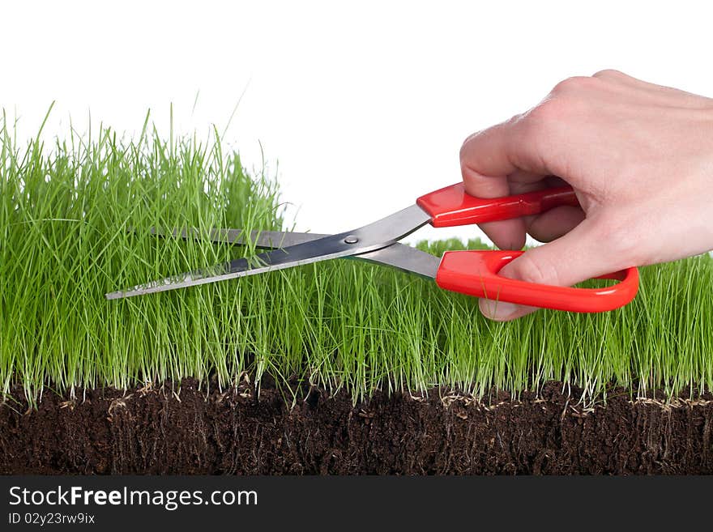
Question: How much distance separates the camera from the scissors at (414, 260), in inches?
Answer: Around 15.3 in.

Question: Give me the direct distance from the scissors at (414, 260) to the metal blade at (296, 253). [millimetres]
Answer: I'd say 47 mm.

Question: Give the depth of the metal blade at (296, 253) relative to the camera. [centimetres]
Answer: 38.6 cm, roughly.

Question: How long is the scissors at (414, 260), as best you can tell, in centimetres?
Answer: It comes to about 20.9 cm.

